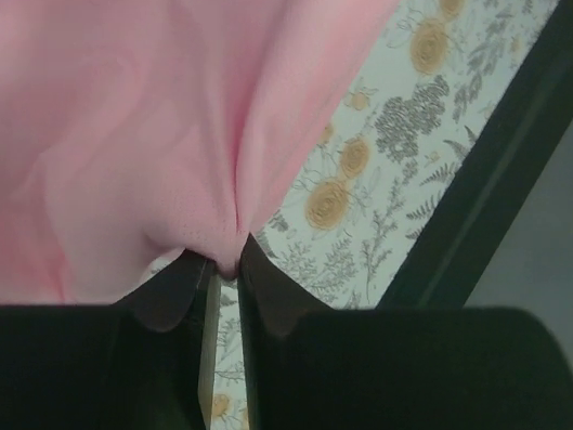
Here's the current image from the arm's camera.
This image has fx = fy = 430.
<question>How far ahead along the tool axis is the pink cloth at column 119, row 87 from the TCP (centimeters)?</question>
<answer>8.8 cm.</answer>
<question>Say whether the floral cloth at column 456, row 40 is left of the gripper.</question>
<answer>No.</answer>
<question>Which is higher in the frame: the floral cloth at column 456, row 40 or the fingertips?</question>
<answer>The floral cloth at column 456, row 40.</answer>
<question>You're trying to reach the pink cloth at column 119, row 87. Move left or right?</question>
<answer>Left.</answer>
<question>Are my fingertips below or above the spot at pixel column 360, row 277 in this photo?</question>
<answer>Above.</answer>
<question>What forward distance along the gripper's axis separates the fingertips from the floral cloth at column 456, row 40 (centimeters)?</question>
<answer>22.5 cm.</answer>
